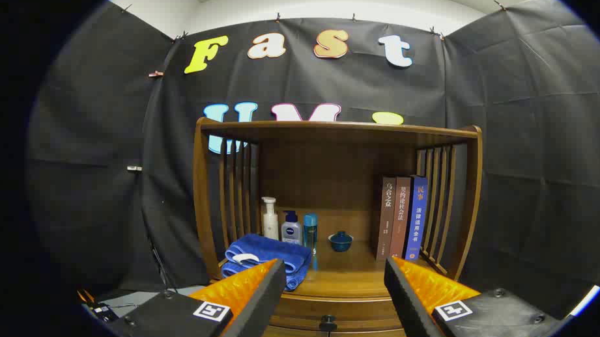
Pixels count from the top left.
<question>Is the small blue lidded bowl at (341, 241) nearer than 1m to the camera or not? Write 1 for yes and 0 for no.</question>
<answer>1</answer>
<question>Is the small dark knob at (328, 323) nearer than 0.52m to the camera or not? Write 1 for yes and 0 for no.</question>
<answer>1</answer>
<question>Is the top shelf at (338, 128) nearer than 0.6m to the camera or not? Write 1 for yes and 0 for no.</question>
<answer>1</answer>
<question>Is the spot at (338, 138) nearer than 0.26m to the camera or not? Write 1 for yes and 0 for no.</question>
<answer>0</answer>
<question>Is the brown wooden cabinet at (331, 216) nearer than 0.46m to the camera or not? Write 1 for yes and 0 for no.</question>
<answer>0</answer>
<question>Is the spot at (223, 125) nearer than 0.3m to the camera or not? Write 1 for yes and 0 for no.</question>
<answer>0</answer>
